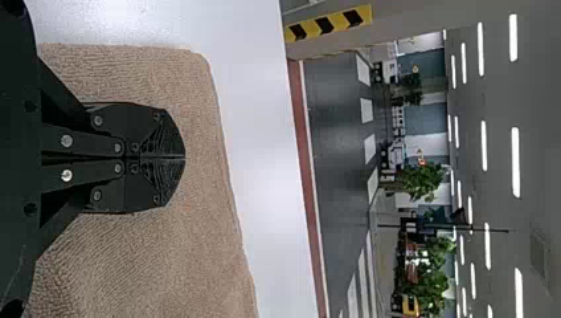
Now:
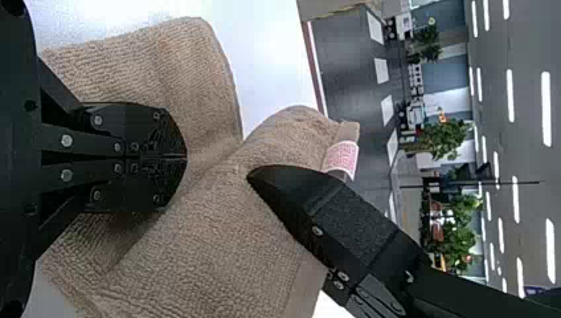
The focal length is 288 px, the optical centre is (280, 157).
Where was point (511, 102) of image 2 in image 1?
[484, 152]
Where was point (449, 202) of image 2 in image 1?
[424, 243]
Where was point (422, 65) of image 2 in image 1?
[405, 108]
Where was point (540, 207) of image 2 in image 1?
[509, 255]
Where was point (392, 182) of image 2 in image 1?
[370, 219]
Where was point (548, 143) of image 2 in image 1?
[517, 194]
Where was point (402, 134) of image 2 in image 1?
[383, 173]
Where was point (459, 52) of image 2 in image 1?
[439, 100]
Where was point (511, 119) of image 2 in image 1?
[484, 168]
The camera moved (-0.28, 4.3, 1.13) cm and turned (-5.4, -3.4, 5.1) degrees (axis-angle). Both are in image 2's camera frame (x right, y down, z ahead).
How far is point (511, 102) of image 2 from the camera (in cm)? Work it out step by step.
In image 1: (484, 152)
Lens distortion: small
With the camera's turn undone = (484, 152) rotated by (5.4, 3.4, -5.1) degrees = (510, 104)
Disparity in y = 104 - 102 = 2 px, too small to triangulate
Estimated depth ≈ 667.6 cm
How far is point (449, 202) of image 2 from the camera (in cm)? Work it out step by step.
In image 1: (424, 243)
Lens distortion: small
With the camera's turn undone = (424, 243) rotated by (5.4, 3.4, -5.1) degrees = (449, 203)
Disparity in y = 203 - 202 = 1 px, too small to triangulate
Estimated depth ≈ 1096.5 cm
